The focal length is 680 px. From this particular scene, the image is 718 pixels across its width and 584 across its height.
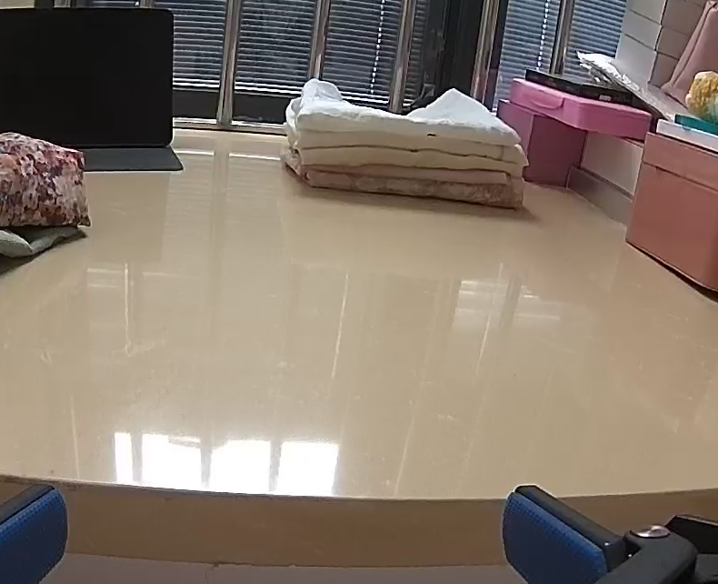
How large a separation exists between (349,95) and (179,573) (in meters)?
0.887

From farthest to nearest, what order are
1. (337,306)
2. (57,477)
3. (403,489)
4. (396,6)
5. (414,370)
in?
(396,6) > (337,306) > (414,370) > (403,489) > (57,477)

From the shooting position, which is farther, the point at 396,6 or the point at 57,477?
the point at 396,6

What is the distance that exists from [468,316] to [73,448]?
28.7 cm

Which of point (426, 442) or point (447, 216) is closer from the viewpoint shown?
point (426, 442)

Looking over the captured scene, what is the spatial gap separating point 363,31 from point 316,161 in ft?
1.299

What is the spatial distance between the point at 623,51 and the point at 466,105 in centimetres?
34.7

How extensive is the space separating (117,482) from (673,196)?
23.85 inches

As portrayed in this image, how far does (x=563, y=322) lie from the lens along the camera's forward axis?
0.486 meters

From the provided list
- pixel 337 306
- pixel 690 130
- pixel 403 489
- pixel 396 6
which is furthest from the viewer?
pixel 396 6

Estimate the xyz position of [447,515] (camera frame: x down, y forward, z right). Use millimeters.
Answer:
(97, 284, 40)

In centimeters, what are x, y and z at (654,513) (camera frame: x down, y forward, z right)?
(10.9, 30.7, 15.2)

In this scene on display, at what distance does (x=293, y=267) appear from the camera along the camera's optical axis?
1.665ft

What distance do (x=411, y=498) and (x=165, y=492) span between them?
10.4cm

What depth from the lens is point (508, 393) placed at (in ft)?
1.237

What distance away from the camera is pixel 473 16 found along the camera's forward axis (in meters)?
1.013

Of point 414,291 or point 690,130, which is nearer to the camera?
point 414,291

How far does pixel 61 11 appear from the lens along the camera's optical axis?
2.476 ft

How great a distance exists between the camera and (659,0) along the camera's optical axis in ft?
2.830

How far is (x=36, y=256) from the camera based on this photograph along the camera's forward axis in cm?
45.8

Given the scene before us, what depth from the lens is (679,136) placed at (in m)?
0.665

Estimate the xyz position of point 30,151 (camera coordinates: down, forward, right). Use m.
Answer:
(-0.112, 0.474, -0.252)

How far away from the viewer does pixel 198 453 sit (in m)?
0.286
